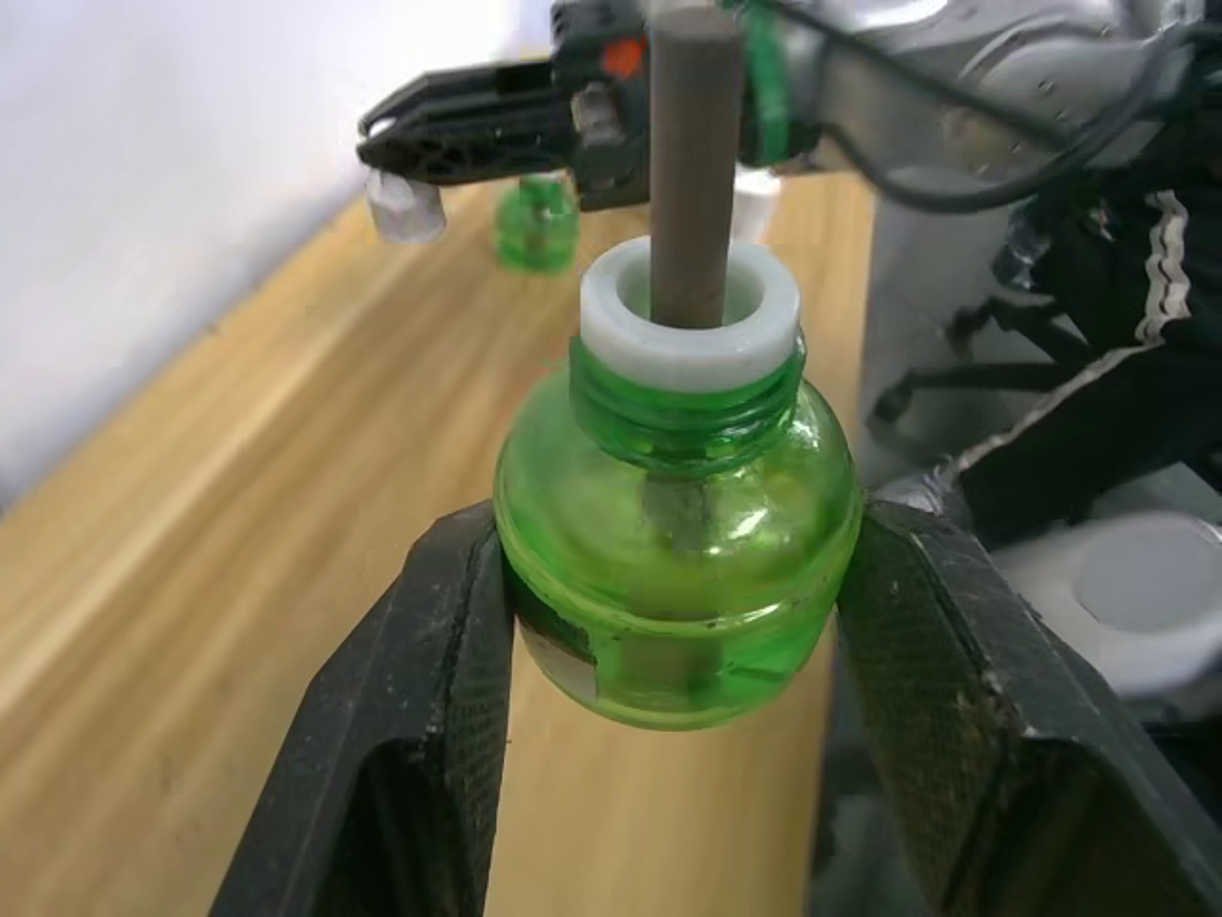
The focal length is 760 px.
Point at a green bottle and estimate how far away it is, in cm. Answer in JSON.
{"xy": [680, 495], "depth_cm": 7.1}
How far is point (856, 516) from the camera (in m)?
0.083
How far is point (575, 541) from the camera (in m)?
0.075
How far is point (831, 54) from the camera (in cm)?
23.0
